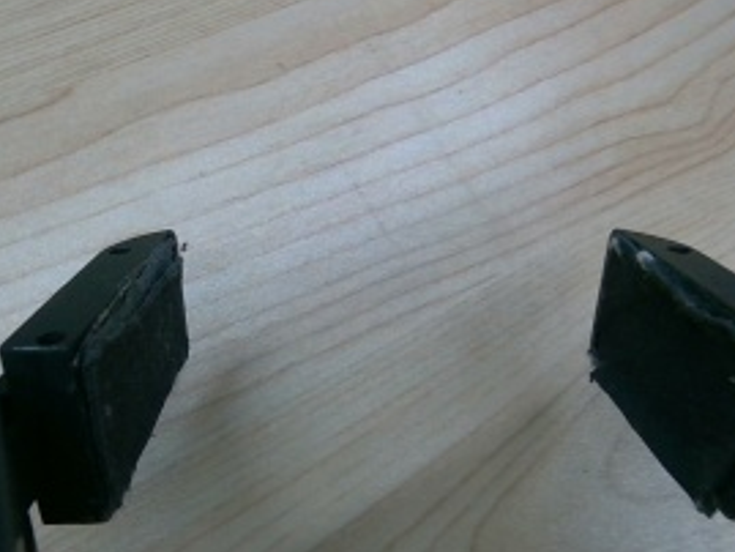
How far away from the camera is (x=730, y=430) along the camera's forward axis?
0.074m

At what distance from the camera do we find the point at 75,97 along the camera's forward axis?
0.137 metres

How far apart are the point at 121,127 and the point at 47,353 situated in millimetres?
83

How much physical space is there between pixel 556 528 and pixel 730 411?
0.042m

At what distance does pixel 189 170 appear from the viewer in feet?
0.426

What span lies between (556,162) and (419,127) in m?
0.032

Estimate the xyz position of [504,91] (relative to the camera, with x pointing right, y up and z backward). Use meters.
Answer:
(0.032, 0.044, -0.143)

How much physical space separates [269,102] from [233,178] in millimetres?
22

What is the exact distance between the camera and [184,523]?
0.332 ft

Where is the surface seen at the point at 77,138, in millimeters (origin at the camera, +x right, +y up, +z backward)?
(-65, 31, -132)

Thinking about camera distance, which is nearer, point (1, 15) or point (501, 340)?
point (501, 340)

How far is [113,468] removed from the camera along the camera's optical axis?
0.238ft

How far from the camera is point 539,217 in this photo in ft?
0.423

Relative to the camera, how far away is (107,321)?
0.241 feet

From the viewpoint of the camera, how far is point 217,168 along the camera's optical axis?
0.131 meters

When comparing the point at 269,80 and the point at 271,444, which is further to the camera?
the point at 269,80

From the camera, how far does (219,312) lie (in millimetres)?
117

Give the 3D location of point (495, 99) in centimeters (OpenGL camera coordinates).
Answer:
(3.0, 4.2, -14.2)

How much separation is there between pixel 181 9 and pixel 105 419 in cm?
11.7

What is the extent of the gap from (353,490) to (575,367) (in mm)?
49
